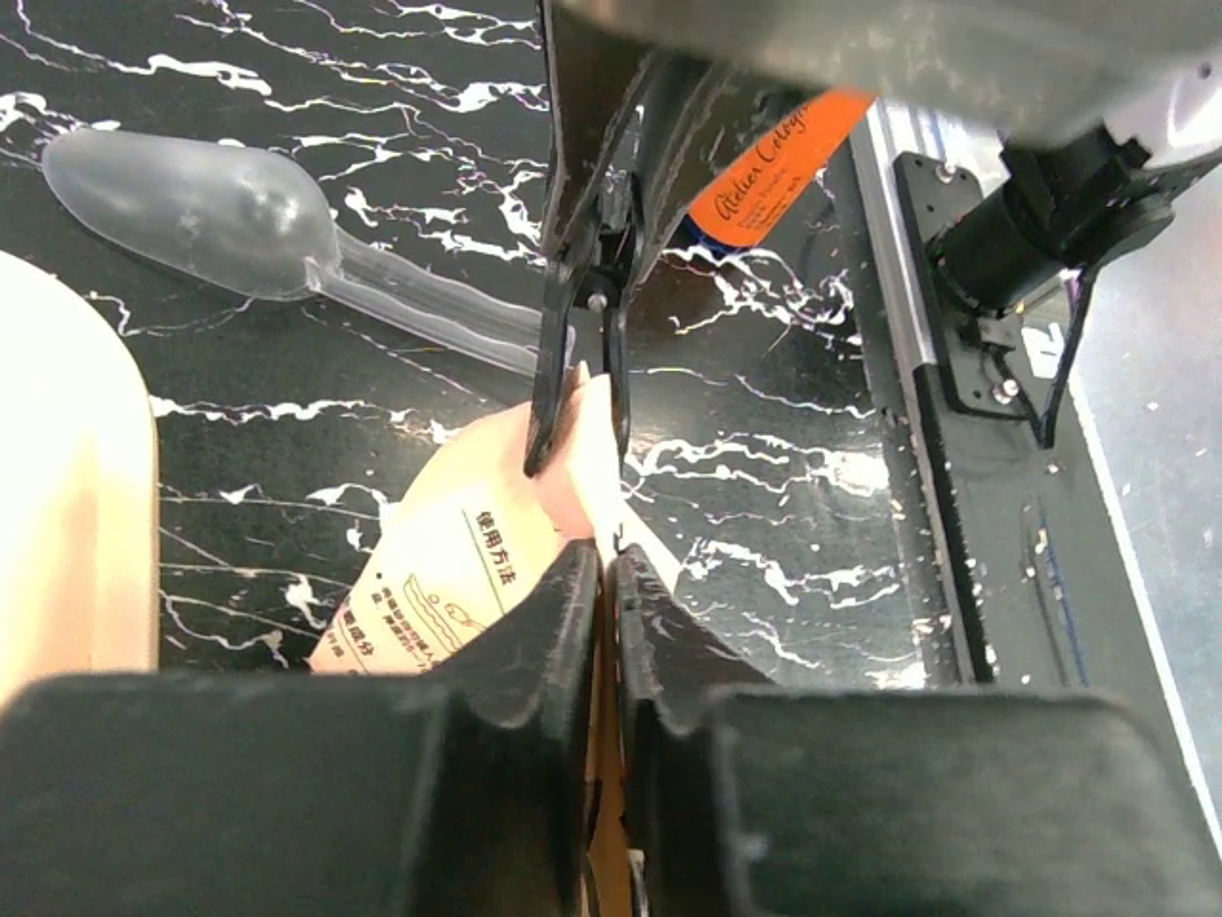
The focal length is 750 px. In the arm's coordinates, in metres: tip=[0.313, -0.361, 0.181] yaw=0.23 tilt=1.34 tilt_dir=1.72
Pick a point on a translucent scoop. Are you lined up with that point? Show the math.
Translucent scoop: at (235, 218)
Spot straight below the gripper: (604, 561)
Gap right in the picture ≈ -0.118 m
Gap up in the picture ≈ 0.172 m
Picture right, in the arm's axes = (cos(yaw), sin(yaw)) = (cos(0.23), sin(0.23)) = (0.974, 0.228)
Picture up, in the arm's axes = (-sin(yaw), cos(yaw)) = (-0.228, 0.974)
Move = gap right × picture right + gap up × picture up = -0.118 × (0.974, 0.228) + 0.172 × (-0.228, 0.974) = (-0.154, 0.141) m
Goal = tip + move = (0.313, -0.361) + (-0.154, 0.141) = (0.159, -0.220) m
Distance to move = √((-0.154)² + 0.141²) = 0.209 m
Lined up (within 0.02 m)? 0.209 ≥ 0.02, so no
